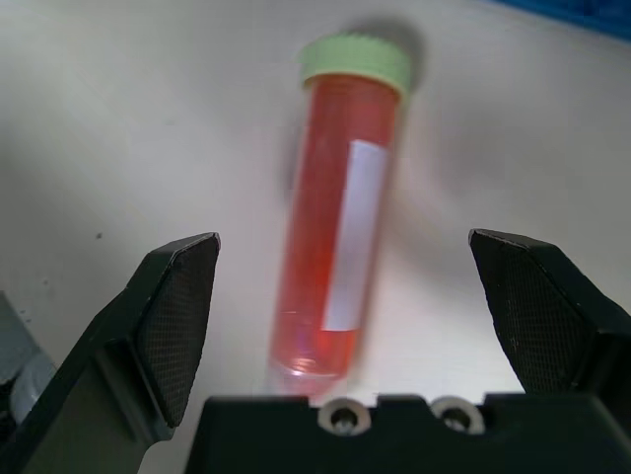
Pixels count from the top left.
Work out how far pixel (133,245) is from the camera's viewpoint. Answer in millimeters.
165 millimeters
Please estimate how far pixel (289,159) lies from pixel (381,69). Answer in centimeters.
4.7 centimeters
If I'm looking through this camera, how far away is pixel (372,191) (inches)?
4.7 inches
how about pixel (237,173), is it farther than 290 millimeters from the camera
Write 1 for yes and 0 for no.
0
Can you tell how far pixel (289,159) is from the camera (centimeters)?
14.5 centimeters
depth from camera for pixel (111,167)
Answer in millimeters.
171 millimeters
